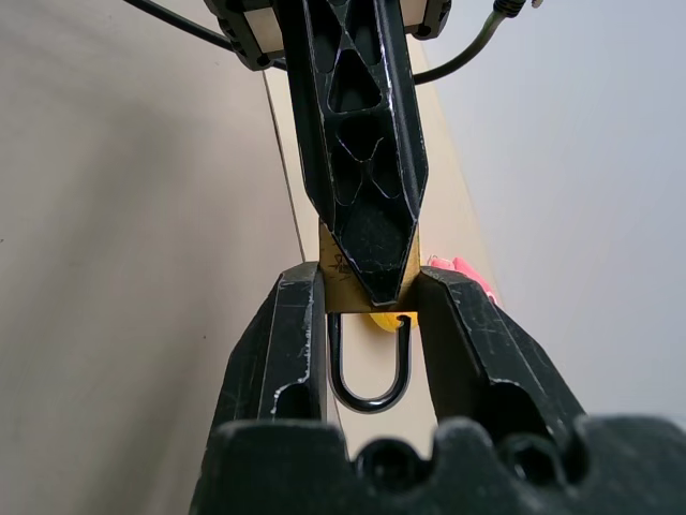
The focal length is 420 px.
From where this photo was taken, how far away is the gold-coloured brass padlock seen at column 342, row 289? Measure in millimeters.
102 millimeters.

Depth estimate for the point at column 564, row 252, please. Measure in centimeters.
53.4 centimeters.

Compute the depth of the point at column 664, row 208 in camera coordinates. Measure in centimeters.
49.1 centimeters.

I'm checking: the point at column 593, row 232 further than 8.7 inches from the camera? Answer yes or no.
Yes.

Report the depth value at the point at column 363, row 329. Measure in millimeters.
296 millimeters.

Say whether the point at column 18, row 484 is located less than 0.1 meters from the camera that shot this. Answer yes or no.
No.

